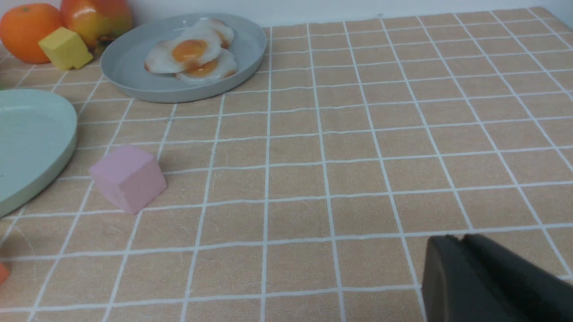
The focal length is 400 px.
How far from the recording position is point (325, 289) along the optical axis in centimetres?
27.0

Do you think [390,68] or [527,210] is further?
[390,68]

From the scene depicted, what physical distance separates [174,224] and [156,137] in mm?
117

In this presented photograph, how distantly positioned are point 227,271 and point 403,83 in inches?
11.50

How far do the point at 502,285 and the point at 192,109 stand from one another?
0.38 metres

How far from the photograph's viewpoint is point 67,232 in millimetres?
313

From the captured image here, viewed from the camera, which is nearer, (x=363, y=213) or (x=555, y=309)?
(x=555, y=309)

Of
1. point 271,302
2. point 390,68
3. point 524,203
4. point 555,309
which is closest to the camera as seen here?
point 555,309

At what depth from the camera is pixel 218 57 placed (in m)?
0.49

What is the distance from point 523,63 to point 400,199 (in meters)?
0.28

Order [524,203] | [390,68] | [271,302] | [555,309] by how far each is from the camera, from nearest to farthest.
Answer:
[555,309] → [271,302] → [524,203] → [390,68]

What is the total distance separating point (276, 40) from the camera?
0.54 m

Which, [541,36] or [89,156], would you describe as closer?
[89,156]

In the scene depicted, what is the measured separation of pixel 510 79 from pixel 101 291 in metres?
0.45

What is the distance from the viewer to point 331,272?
0.28m

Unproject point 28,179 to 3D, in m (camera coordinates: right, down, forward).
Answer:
(-0.226, 0.012, 0.353)

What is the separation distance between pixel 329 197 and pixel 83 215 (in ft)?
0.65

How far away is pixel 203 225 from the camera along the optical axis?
31.3 cm

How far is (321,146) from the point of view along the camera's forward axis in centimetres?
37.7

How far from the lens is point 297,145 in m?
0.38

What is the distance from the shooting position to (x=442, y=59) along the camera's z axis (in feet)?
1.60

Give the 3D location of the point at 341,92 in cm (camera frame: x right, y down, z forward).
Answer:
(5.8, -8.0, 44.3)

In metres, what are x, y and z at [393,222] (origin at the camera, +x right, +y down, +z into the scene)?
(0.080, 0.043, 0.309)
